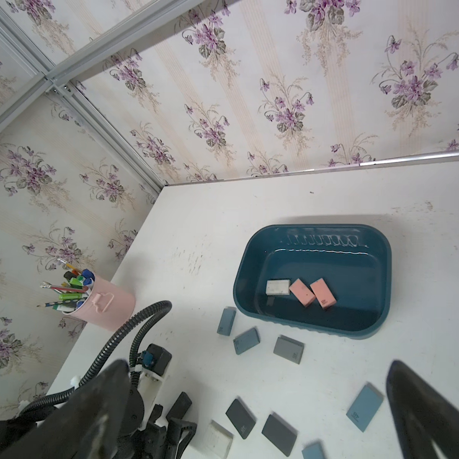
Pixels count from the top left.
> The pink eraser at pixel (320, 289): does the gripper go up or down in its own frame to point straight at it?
In the tool frame, pointing straight at the pink eraser at pixel (320, 289) requires the gripper to move down.
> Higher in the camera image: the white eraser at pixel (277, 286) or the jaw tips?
In the camera image, the white eraser at pixel (277, 286) appears higher than the jaw tips.
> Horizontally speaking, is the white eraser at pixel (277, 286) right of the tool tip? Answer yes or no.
Yes.
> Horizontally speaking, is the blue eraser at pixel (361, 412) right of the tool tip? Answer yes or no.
Yes.
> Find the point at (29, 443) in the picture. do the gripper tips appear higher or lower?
In the picture, the gripper tips appear higher than the point at (29, 443).
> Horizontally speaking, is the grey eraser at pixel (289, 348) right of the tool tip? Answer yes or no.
Yes.
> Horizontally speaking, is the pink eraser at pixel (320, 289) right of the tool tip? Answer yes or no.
Yes.
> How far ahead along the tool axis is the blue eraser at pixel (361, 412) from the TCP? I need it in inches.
Moving straight along its axis, the tool tip reaches the level of the blue eraser at pixel (361, 412) after 5.4 inches.
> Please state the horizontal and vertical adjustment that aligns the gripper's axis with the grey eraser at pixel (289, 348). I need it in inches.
The in-plane displacement from the gripper axis to the grey eraser at pixel (289, 348) amounts to 2.2 inches to the right and 10.1 inches down.
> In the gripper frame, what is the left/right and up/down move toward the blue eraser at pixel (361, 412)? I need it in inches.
The in-plane displacement from the gripper axis to the blue eraser at pixel (361, 412) amounts to 5.4 inches to the right and 10.1 inches down.
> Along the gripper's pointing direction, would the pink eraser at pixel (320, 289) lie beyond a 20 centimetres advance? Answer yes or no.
Yes.
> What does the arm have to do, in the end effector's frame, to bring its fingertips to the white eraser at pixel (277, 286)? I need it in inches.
Measured from the fingertips in the end effector's frame, the white eraser at pixel (277, 286) lies 1.7 inches to the right, 8.4 inches down and 12.6 inches forward.
